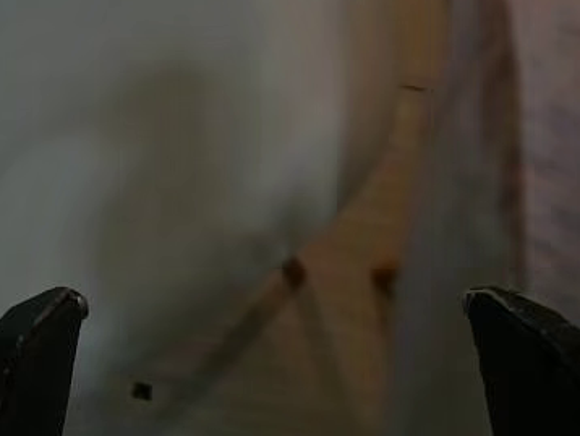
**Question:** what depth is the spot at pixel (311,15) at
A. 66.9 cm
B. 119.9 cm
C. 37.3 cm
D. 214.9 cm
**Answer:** C.

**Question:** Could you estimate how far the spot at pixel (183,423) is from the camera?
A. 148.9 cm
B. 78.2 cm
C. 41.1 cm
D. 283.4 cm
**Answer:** B.

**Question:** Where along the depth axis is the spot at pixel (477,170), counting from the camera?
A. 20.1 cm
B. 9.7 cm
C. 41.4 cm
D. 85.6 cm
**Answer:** A.

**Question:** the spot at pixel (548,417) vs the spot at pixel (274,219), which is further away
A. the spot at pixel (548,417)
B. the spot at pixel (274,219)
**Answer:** B.

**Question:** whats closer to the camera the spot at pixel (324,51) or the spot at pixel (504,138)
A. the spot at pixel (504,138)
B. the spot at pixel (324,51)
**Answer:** A.

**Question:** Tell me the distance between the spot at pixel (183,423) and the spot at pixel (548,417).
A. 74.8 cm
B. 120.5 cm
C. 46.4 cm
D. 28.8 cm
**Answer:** A.

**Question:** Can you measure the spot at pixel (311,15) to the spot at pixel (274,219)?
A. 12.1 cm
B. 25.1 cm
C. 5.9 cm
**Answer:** A.

